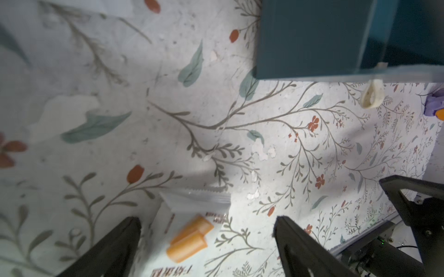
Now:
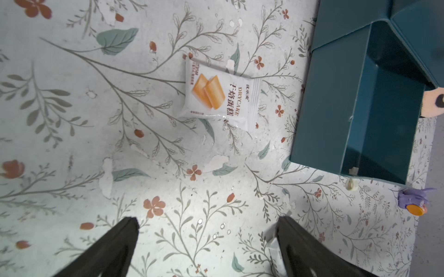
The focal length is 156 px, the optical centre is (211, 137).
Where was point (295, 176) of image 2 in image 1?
[271, 106]
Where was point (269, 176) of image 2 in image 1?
[217, 117]
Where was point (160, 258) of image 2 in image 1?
out of view
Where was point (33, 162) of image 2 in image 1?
out of view
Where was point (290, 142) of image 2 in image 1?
[253, 40]
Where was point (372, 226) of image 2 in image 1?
[388, 147]
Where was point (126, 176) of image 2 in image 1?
out of view
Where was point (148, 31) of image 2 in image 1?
out of view
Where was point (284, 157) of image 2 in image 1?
[243, 72]
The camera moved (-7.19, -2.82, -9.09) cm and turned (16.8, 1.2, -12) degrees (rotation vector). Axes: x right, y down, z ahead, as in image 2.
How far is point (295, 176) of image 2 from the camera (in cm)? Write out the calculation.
Match in image 1: (271, 106)
Lens distortion: small
Corrected for the turn = (271, 106) rotated by (-16.8, -1.2, 12) degrees = (267, 165)
Disparity in x = 267 - 295 = -28 px
Pixels from centre = 267 - 211 = 56 px
Depth = (focal length * move right - pixels from centre * move ahead) / disparity = (156 * (-7.19) - 56 * (-9.09)) / (-28) = (-1121.64 - (-509.04)) / (-28) = -612.6 / (-28) = 21.9 cm
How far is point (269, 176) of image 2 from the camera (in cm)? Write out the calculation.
Match in image 1: (217, 117)
Lens distortion: small
Corrected for the turn = (217, 117) rotated by (-16.8, -1.2, 12) degrees = (213, 164)
Disparity in x = 213 - 269 = -56 px
Pixels from centre = 213 - 211 = 2 px
Depth = (focal length * move right - pixels from centre * move ahead) / disparity = (156 * (-7.19) - 2 * (-9.09)) / (-56) = (-1121.64 - (-18.18)) / (-56) = -1103.46 / (-56) = 19.7 cm
